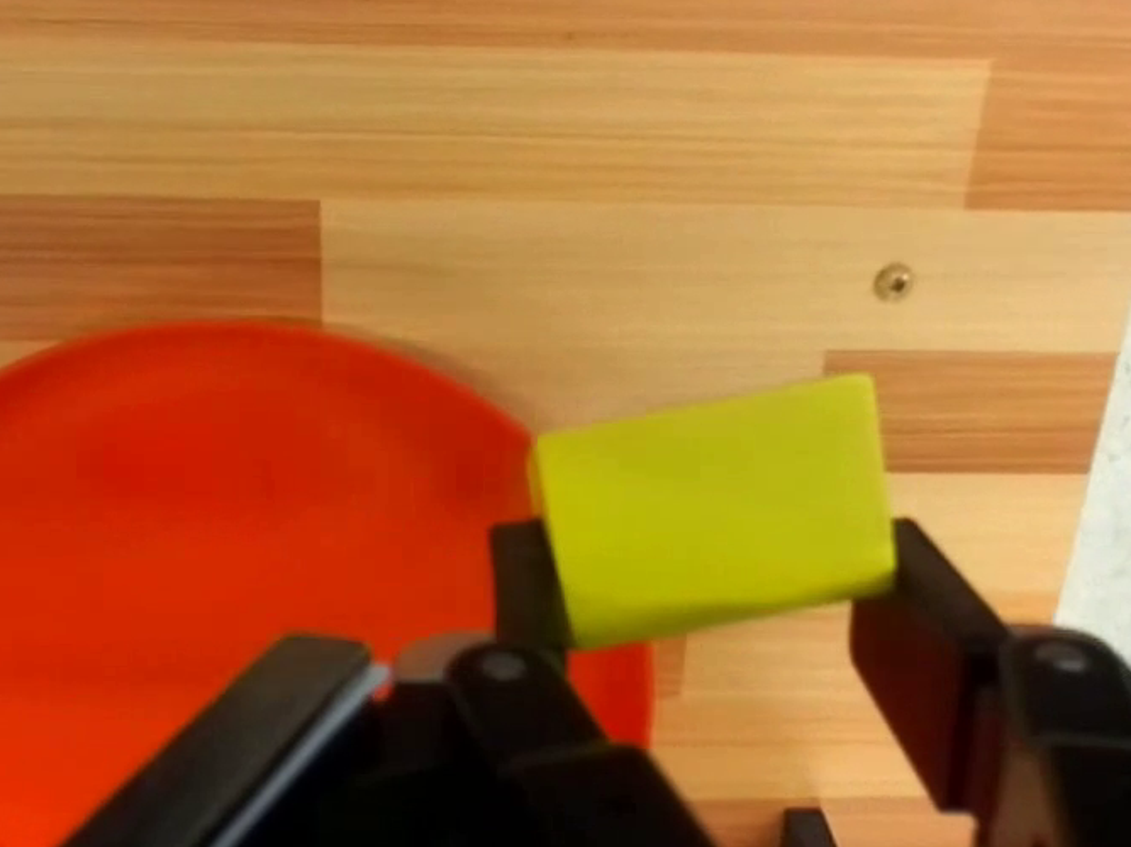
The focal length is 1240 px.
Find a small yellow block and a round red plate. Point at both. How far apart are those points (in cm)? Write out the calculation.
Small yellow block: pixel (718, 517), depth: about 14.8 cm
Round red plate: pixel (206, 487), depth: about 26.1 cm
Gap across the image: about 8.9 cm
Depth gap = 26.1 - 14.8 = 11.3 cm
Total distance = sqrt(gap across the image^2 + depth gap^2) = sqrt(8.9^2 + 11.3^2) = 14.4 cm
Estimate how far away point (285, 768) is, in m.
0.11
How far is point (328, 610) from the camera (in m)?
0.27
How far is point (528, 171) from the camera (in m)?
0.24
